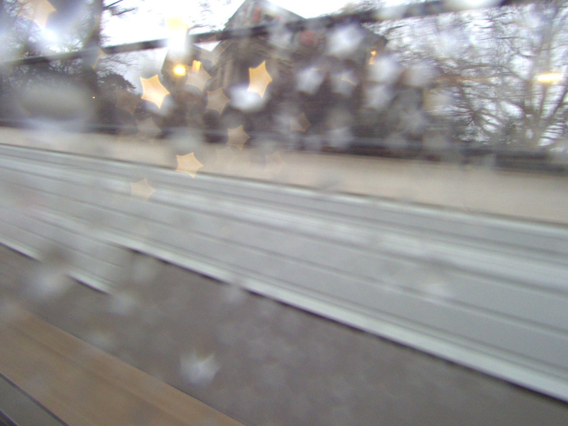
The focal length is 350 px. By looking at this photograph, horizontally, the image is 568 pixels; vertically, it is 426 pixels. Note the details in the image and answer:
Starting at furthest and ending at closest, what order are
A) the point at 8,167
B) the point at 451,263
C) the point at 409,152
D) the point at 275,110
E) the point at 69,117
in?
the point at 409,152
the point at 8,167
the point at 69,117
the point at 275,110
the point at 451,263

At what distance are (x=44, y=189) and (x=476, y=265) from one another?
14.6 feet

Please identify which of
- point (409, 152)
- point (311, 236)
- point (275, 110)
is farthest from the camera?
point (409, 152)

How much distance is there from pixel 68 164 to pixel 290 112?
9.19 feet

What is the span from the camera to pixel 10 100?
5.21m

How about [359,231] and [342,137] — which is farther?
[342,137]

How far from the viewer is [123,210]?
3.33 meters

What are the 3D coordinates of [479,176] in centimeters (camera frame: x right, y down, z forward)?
(436, -79, 797)

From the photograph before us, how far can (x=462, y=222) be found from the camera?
195 cm

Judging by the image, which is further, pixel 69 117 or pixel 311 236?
pixel 69 117

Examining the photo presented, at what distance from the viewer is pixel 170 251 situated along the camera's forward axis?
297cm

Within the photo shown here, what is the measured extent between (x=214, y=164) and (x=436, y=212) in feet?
35.4

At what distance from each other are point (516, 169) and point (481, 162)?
6.31 feet

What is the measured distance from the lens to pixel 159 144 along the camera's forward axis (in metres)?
13.6

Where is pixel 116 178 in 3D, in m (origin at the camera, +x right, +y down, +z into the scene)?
(-1.65, -0.33, 3.42)

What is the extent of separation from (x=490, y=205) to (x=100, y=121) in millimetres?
3851

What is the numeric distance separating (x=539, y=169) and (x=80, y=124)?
997 cm

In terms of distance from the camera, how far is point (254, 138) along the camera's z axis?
12075 mm

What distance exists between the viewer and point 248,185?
2625mm

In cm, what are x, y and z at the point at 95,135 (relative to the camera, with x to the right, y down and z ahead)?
(-204, -81, 375)

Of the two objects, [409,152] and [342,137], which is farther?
[409,152]

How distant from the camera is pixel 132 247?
10.6 feet

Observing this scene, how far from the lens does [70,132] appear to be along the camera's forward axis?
4010mm
